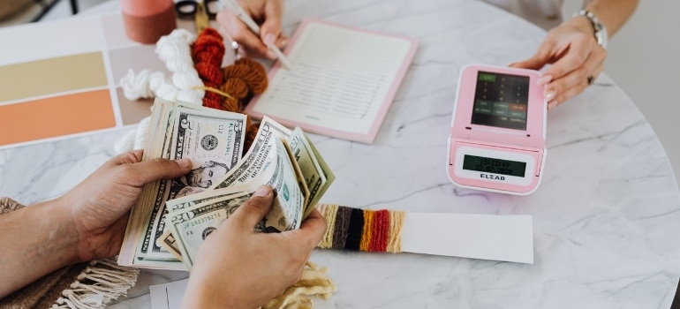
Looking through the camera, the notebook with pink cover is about 1.171 m away.
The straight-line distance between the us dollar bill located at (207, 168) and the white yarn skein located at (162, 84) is 0.170 m.
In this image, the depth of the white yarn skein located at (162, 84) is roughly 1.118 m.
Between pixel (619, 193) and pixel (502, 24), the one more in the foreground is pixel (619, 193).
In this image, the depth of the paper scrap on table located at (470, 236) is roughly 1.010 m.
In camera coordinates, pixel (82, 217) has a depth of 0.963 m.
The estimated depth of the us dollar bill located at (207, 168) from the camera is 0.987 m.
